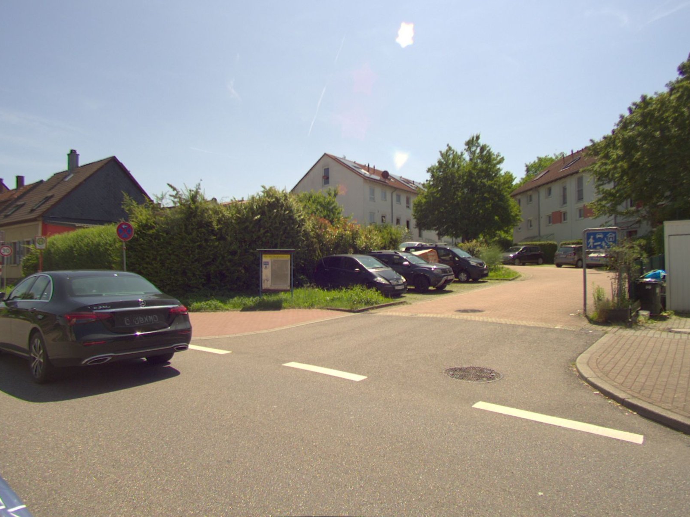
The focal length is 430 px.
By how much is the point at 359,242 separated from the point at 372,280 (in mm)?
4551

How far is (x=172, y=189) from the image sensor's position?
14.3 metres

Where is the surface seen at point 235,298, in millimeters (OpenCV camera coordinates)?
(-3537, 1261, 13696)

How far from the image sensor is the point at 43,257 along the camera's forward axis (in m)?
21.2

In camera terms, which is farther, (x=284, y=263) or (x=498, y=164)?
(x=498, y=164)

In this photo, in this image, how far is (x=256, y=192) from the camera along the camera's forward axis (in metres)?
15.4

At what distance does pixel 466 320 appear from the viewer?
1011 centimetres

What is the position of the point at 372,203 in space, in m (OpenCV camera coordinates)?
(2.94, -5.78, 46.99)

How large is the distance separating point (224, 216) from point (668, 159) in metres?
23.2

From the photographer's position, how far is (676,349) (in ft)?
22.9

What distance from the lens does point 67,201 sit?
92.4ft

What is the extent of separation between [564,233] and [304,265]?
31909 millimetres

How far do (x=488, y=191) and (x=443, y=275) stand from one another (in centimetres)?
2431

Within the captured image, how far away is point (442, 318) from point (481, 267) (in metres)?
11.7

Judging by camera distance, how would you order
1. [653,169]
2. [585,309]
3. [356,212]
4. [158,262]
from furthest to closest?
[356,212] > [653,169] > [158,262] > [585,309]

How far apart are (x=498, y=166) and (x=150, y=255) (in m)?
36.8

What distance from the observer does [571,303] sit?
1291 centimetres

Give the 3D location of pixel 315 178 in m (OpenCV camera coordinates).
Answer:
(-3.51, -9.11, 49.99)

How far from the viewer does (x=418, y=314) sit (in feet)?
38.3

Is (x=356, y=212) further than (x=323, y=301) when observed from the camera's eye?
Yes

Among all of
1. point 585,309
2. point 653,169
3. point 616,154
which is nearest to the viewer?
point 585,309

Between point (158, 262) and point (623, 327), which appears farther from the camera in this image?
point (158, 262)

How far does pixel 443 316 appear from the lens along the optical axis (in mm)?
10722
